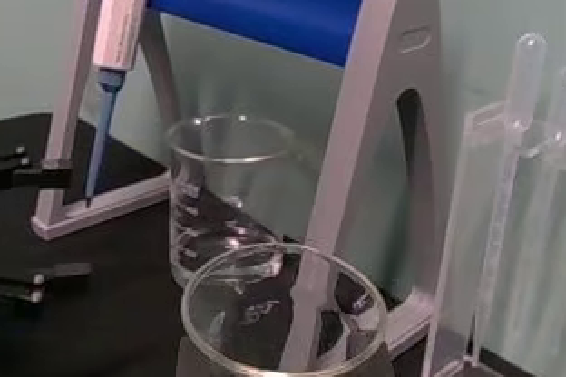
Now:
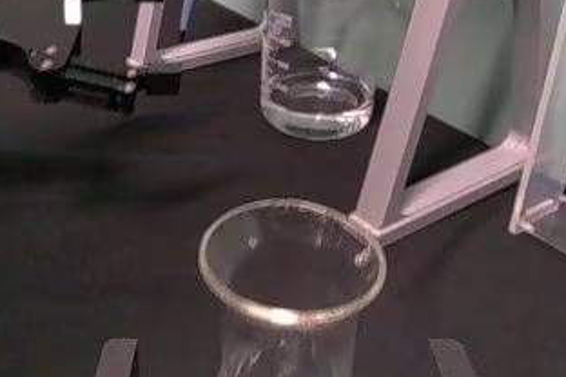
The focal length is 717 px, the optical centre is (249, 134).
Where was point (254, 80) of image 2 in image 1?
[163, 238]
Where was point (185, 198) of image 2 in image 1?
out of view
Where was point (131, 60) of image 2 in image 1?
[36, 220]
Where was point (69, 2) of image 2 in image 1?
out of view
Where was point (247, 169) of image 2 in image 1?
[159, 343]
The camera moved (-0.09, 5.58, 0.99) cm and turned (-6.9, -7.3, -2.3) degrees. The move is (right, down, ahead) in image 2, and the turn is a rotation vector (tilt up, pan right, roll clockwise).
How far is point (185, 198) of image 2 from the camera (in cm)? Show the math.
Same point in image 1: out of view, so can't triangulate
Depth ≈ 44.7 cm
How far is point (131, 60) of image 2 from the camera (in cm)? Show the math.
Same point in image 1: (36, 220)
Lens distortion: small
Without the rotation = (36, 220) rotated by (6.9, 7.3, 2.3) degrees = (132, 125)
Shift in y = 125 − 60 = 65 px
Pixels from centre = 125 − 134 = -9 px
Depth = (focal length × move down − pixels from centre × move ahead) / shift = (717 × 5.58 − (-9) × 0.99) / 65 = (4000.86 − (-8.91)) / 65 = 4009.77 / 65 = 61.7 cm
